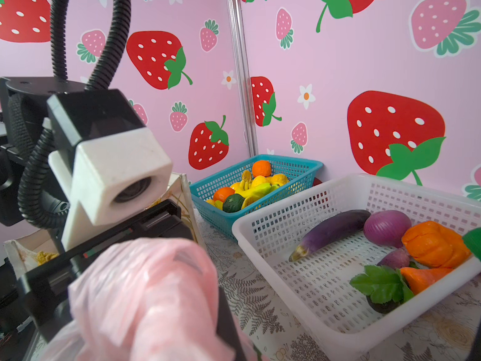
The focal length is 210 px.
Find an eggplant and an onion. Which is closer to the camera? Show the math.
Eggplant: pixel (339, 227), depth ≈ 43.7 cm
Onion: pixel (387, 227), depth ≈ 37.8 cm
Depths: 37.8 < 43.7
Closer to the camera: onion
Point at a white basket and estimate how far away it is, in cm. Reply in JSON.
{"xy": [331, 308], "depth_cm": 32.8}
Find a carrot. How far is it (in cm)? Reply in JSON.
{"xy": [420, 278], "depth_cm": 27.1}
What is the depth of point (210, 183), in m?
0.695
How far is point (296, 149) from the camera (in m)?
0.679
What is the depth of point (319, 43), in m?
0.508
